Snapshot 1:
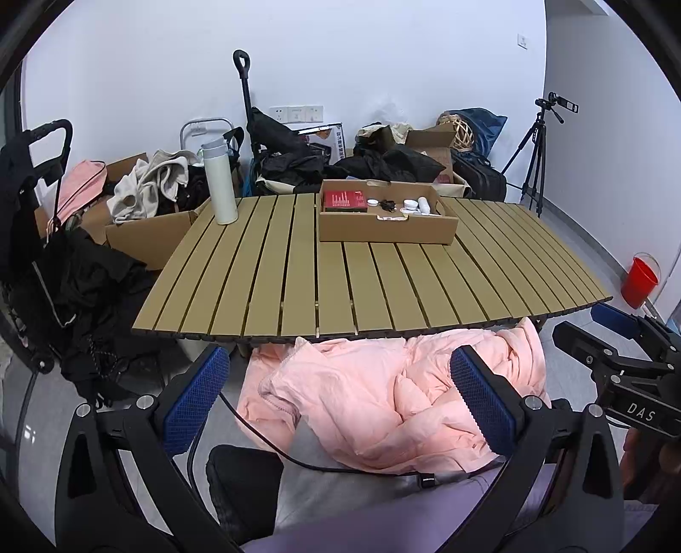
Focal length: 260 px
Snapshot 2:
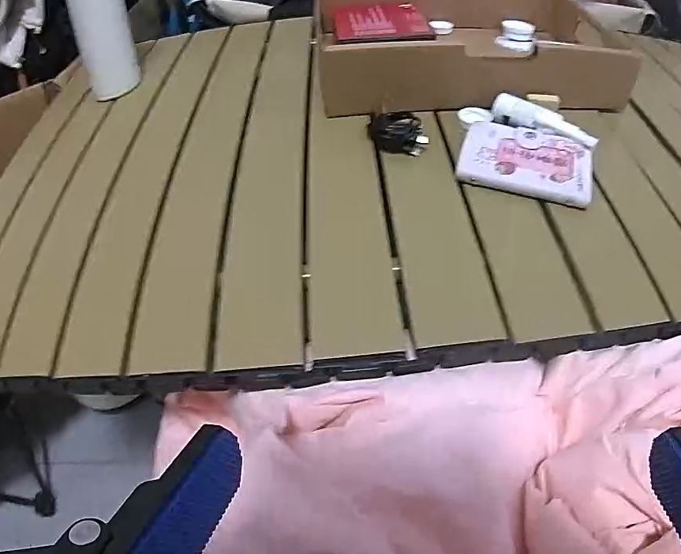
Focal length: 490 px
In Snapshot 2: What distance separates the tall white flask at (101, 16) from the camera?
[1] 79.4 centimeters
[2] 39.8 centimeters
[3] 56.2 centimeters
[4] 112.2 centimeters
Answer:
2
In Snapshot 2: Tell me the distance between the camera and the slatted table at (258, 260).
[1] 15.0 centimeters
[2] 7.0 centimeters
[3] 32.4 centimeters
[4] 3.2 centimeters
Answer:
3
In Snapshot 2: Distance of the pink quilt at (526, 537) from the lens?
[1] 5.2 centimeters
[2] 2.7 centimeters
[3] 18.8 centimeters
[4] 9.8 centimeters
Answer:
3
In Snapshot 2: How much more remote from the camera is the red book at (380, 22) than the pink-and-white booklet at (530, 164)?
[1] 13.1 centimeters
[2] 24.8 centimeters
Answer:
1
